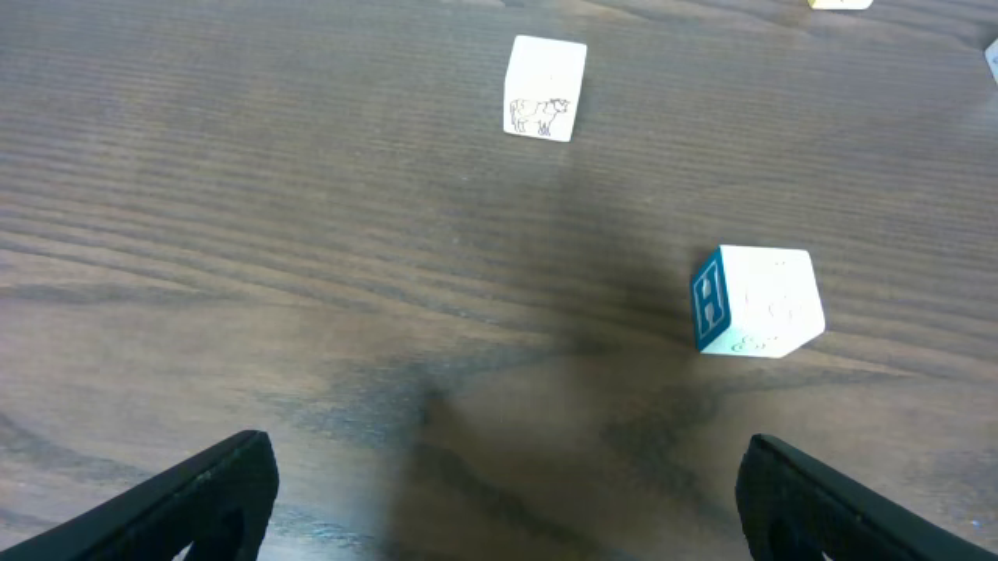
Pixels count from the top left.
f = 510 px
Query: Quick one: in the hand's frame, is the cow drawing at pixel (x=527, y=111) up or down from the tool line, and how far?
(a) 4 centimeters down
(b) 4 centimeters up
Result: (b)
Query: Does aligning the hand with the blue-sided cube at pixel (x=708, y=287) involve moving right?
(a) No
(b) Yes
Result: (b)
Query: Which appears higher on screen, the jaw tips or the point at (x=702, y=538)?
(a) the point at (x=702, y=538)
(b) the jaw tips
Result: (b)
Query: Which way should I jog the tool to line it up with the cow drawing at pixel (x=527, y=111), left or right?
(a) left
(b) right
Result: (b)
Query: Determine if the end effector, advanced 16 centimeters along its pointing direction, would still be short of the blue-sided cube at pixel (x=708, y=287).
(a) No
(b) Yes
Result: (a)
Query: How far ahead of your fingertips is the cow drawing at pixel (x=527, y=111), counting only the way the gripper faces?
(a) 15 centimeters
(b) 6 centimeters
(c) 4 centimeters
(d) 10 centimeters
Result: (a)
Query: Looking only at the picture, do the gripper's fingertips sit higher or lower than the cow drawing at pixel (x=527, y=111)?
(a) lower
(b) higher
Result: (a)
